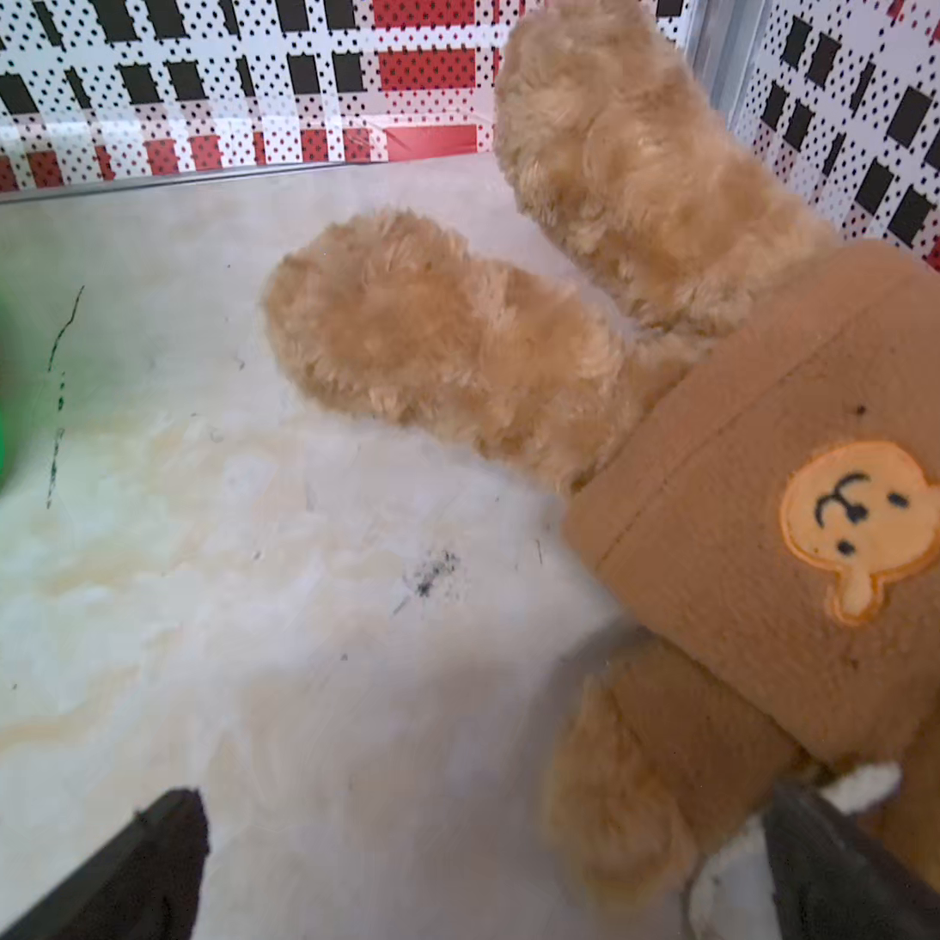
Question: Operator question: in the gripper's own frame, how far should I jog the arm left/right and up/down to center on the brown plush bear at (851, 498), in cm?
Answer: Shift 9.0 centimeters right and 2.8 centimeters up.

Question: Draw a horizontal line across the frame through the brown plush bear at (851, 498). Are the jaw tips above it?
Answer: No.

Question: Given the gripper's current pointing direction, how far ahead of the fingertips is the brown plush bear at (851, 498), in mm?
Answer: Approx. 64 millimeters.

